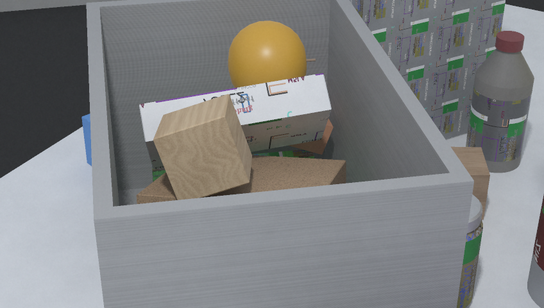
The distance from the camera to the cube seen at (204, 149) is seventy-four centimetres.
The cube seen at (204, 149) lies at a distance from the point at (269, 206) of about fourteen centimetres.
Judging by eye, the bottle seen at (501, 104) is one hundred one centimetres from the camera.
In the real scene, the point at (138, 178) and the bottle seen at (501, 104) are separated by forty-one centimetres, point to point.
Relative to the camera, the point at (534, 257) is deeper than the point at (269, 206) by twenty-four centimetres.
